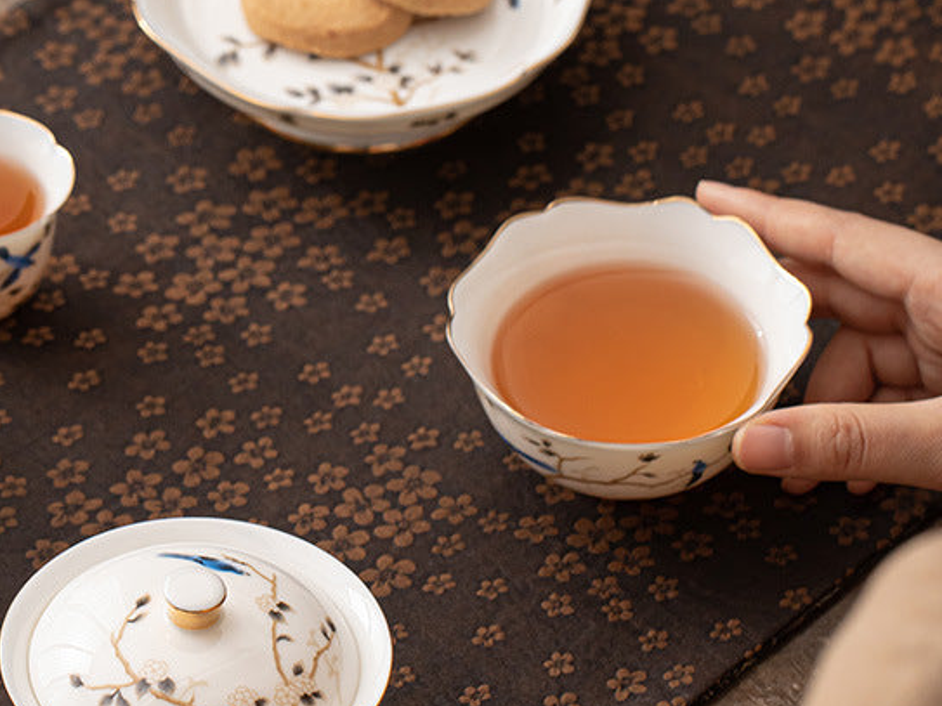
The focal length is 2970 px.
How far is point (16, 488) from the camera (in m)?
0.842
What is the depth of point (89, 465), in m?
0.847
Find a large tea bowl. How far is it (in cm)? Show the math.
Position in the image: (196, 670)
Opposite edges: (2, 670), (387, 673)
Size in the image = √((387 − 2)² + (673 − 670)²) = 385 px
Real size ≈ 9.3 cm
Distance = focal length × real size / size in the image = 2970 × 9.3 / 385 = 71.7 cm
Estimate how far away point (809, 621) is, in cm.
80.7
